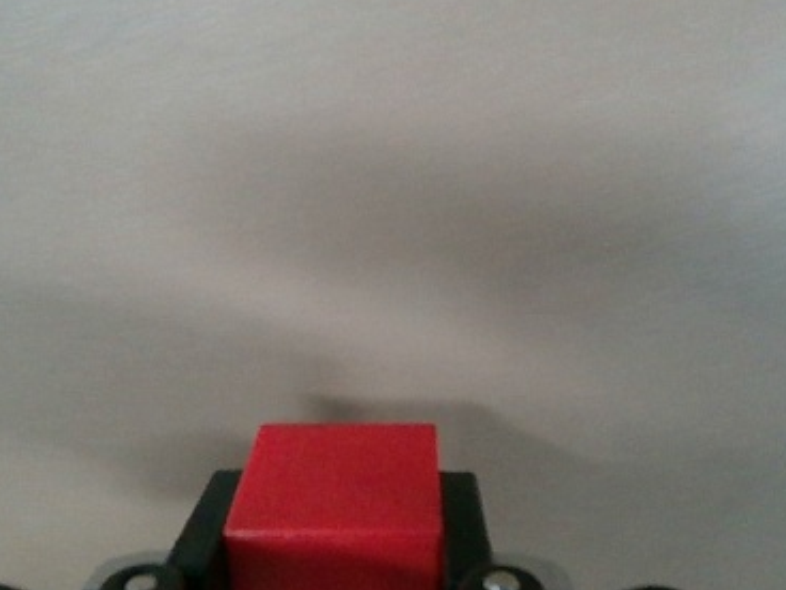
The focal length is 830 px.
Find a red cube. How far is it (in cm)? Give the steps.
Location: (334, 533)
Edges: (231, 564), (441, 564)
Size in the image = 441 - 231 = 210 px
Real size: about 3.3 cm
Depth = focal length * real size / size in the image = 830 * 3.3 / 210 = 13.0 cm
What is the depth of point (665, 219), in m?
0.163
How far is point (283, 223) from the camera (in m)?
0.165
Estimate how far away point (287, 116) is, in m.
0.161
